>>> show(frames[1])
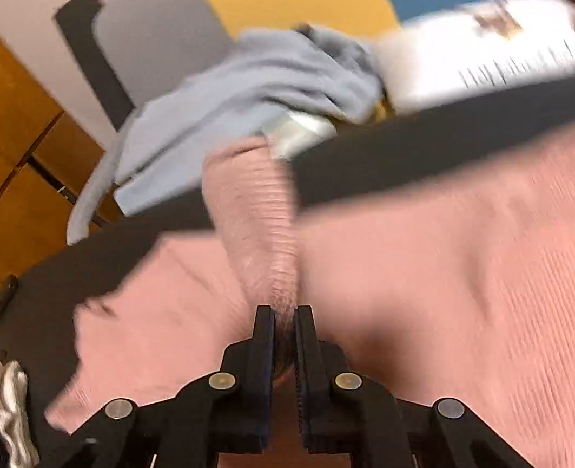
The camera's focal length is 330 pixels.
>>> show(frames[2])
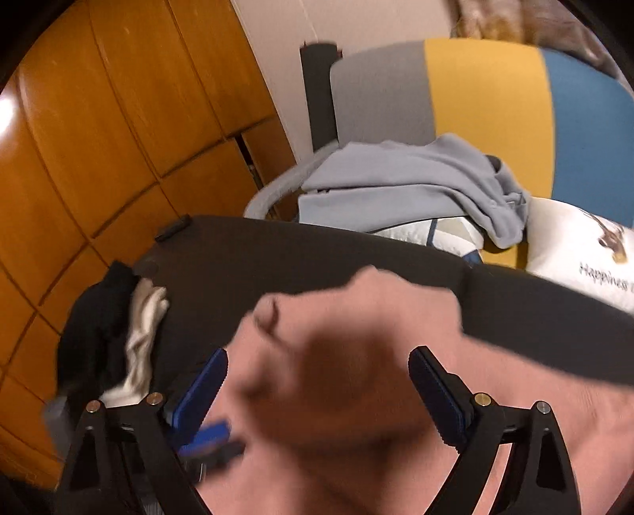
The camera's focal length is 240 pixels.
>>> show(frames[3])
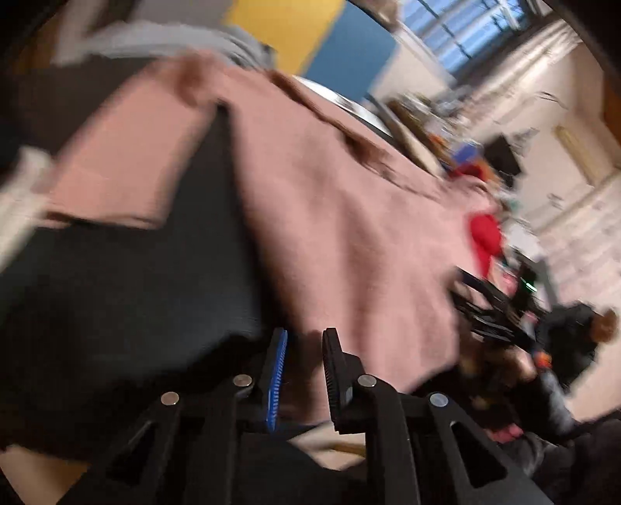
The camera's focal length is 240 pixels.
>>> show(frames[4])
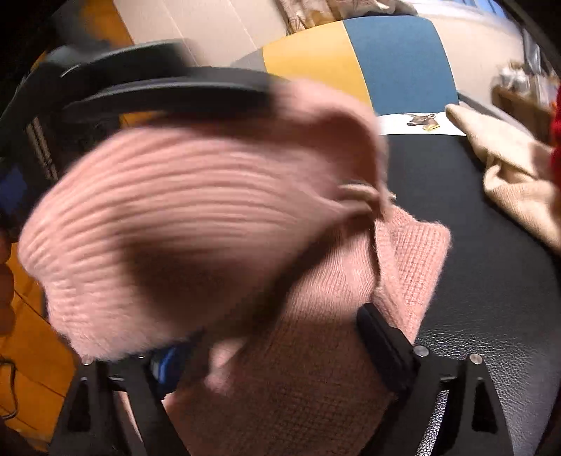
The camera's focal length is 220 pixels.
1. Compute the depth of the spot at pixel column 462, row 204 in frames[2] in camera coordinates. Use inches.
17.8 in
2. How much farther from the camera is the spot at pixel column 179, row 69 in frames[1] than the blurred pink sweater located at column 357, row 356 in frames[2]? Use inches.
23.0 in
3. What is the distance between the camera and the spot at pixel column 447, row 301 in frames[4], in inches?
4.3 in
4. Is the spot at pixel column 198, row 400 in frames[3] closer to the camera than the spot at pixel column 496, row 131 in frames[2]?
yes
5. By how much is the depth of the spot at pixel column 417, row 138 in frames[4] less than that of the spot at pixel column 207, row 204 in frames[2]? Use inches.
28.8 in
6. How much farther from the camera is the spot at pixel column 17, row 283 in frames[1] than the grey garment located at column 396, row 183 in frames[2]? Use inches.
3.8 in
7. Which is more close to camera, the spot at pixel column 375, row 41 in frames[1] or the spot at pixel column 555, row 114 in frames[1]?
the spot at pixel column 555, row 114 in frames[1]
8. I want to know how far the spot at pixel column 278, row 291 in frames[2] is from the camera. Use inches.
12.3 in
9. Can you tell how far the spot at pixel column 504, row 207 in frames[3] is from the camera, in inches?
80.7 in
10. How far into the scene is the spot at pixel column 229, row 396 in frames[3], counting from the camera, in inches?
2.6 in
